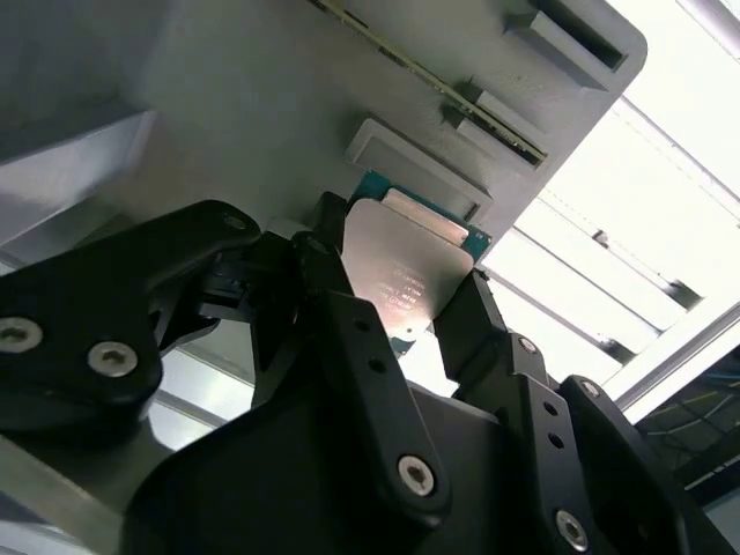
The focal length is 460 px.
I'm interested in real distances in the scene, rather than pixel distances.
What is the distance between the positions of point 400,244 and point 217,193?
8.7 centimetres

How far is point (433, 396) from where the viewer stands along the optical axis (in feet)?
0.289

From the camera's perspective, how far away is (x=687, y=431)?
4.510 ft

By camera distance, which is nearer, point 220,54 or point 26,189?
point 26,189

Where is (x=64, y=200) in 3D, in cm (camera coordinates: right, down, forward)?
(-9.3, -2.3, 13.9)

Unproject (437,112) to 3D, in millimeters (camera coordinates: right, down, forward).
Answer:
(26, -60, 168)

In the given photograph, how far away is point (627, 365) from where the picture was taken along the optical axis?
0.759 ft

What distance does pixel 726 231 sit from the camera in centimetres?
19.9

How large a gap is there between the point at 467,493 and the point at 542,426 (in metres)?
0.023

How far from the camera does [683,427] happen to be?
136.1cm

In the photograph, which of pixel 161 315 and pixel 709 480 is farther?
pixel 709 480

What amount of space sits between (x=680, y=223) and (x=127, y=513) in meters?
0.224

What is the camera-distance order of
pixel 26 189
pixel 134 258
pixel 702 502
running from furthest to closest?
1. pixel 702 502
2. pixel 26 189
3. pixel 134 258

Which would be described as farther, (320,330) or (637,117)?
(637,117)

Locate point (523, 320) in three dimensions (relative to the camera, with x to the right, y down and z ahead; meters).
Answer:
(0.075, 0.022, 0.220)

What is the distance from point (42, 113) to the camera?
0.558 ft

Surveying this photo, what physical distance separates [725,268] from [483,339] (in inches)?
6.13

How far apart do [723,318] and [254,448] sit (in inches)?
9.44

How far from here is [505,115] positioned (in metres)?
0.147

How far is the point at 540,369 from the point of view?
0.111 metres

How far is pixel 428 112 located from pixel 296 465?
139 mm

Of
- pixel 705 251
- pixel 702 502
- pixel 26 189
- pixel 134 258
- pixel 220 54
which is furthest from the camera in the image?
pixel 702 502

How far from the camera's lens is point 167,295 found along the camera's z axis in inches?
3.39
